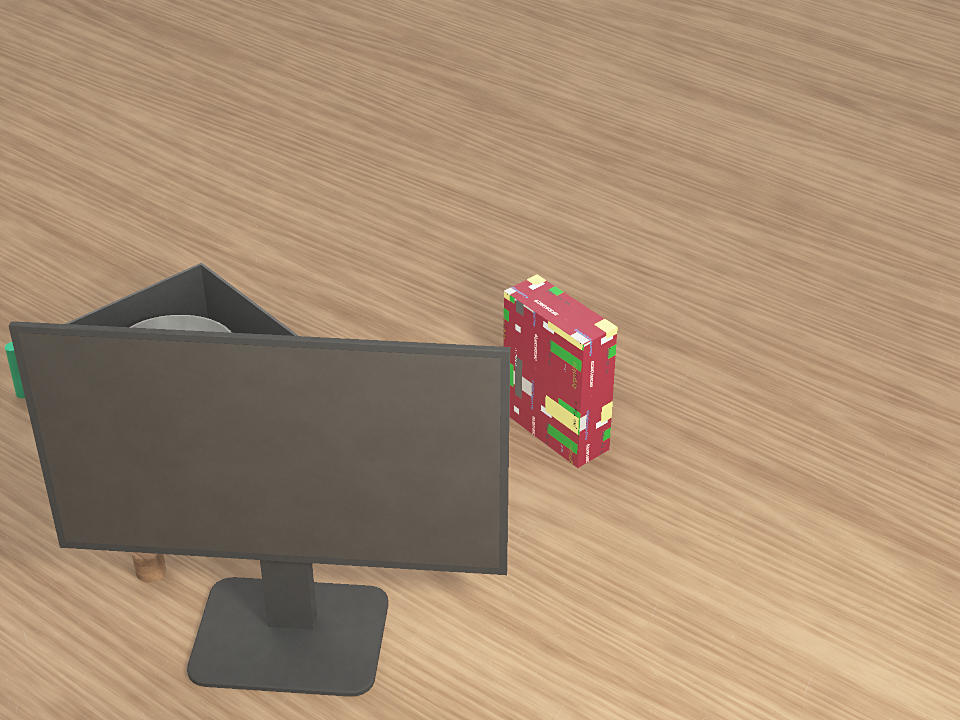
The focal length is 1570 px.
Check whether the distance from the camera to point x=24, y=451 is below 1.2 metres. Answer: no
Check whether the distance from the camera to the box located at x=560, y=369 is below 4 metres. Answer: yes
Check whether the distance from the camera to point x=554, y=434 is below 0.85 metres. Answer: no
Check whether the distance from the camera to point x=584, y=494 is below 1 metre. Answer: no
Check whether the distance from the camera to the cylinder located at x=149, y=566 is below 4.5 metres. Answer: yes
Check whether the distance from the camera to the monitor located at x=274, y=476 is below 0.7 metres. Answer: no
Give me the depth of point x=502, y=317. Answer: 2.38 metres
